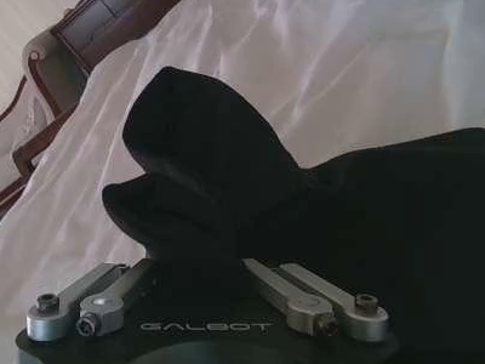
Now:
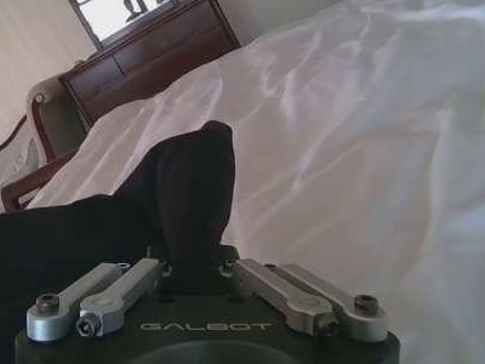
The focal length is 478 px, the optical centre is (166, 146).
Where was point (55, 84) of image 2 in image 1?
[47, 38]
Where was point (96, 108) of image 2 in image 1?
[93, 55]
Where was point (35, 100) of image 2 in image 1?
[31, 58]
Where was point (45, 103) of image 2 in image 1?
[41, 60]
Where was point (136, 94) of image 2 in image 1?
[129, 34]
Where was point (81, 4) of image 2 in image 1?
out of view
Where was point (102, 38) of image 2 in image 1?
out of view
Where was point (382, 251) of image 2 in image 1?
hidden
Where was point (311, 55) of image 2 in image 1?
out of view
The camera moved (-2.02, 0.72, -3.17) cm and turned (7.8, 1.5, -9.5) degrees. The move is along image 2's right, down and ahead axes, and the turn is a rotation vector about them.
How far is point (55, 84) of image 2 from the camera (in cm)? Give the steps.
Same point in image 1: (47, 38)
Lens distortion: small
With the camera's turn undone = (47, 38) rotated by (-7.8, -1.5, 9.5) degrees = (51, 85)
Disparity in x = 51 − 55 = -4 px, too small to triangulate
Depth ≈ 315.8 cm
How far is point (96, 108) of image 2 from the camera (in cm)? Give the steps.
Same point in image 1: (93, 55)
Lens distortion: small
With the camera's turn undone = (93, 55) rotated by (-7.8, -1.5, 9.5) degrees = (92, 109)
Disparity in x = 92 − 96 = -4 px, too small to triangulate
Depth ≈ 324.9 cm
